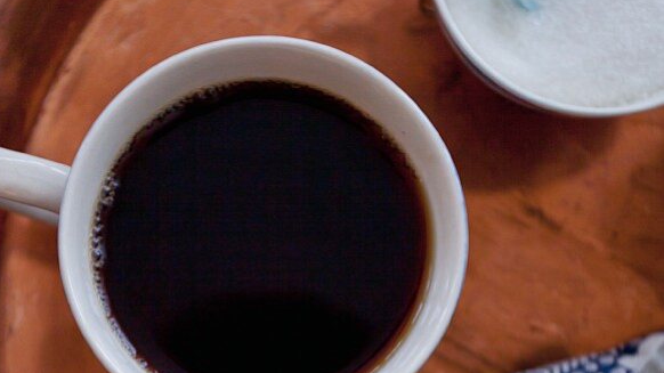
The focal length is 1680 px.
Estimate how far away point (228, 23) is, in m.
0.439
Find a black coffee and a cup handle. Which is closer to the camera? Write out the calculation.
Black coffee: at (261, 244), depth ~ 43.3 cm
Cup handle: at (10, 180), depth ~ 38.3 cm
Comparison: 38.3 < 43.3
Closer to the camera: cup handle
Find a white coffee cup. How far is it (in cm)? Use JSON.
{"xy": [130, 119], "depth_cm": 40.3}
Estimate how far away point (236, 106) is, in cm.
42.1
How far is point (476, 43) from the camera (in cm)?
41.9
